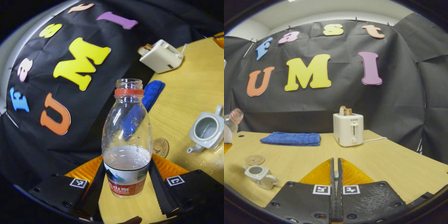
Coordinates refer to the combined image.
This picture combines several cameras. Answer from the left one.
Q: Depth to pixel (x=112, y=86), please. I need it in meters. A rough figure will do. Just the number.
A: 0.55
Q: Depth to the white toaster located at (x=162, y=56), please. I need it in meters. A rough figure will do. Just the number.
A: 0.32
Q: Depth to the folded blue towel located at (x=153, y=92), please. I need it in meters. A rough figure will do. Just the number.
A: 0.41
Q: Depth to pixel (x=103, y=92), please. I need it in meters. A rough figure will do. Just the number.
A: 0.56
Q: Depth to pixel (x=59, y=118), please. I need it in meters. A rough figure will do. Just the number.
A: 0.61
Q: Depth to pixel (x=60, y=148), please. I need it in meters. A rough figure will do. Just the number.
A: 0.65
